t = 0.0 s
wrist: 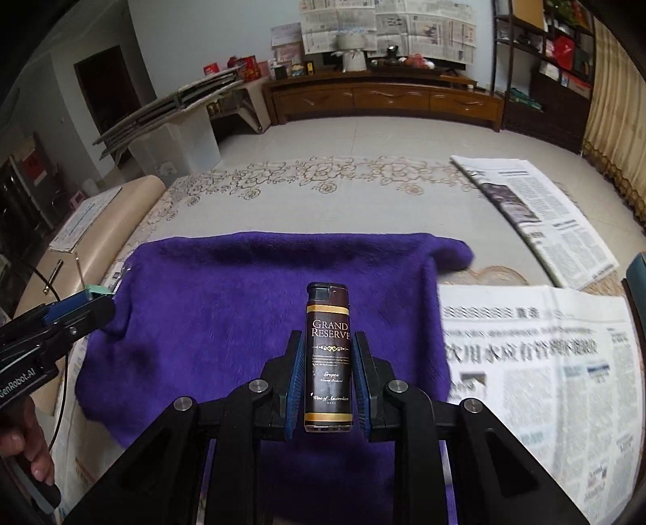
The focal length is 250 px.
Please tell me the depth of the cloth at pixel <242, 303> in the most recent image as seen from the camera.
approximately 21.4 cm
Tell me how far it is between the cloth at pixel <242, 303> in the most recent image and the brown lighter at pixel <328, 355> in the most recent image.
approximately 12.7 cm
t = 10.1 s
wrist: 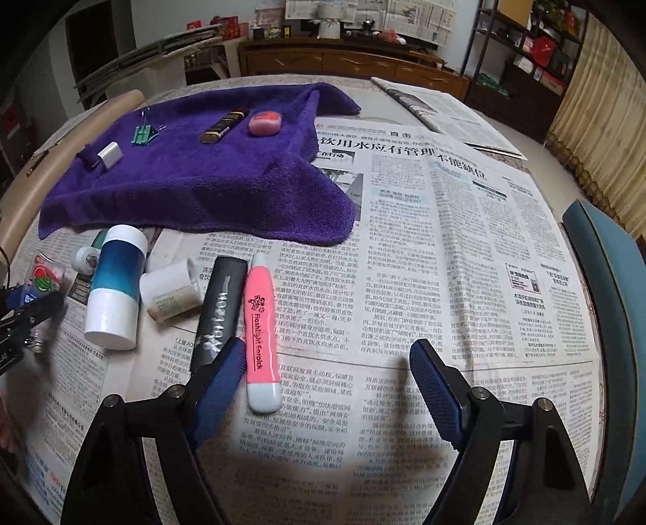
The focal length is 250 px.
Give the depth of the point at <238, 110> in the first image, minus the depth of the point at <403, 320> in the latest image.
139.3 cm
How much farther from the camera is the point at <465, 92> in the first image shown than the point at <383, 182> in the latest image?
101.7 cm
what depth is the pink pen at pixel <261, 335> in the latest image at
approximately 11.6 cm
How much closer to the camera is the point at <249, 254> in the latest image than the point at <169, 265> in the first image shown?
9.4 cm
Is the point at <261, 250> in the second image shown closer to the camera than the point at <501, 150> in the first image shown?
yes
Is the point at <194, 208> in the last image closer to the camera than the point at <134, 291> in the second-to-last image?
yes
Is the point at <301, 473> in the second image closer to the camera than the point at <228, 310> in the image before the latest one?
yes
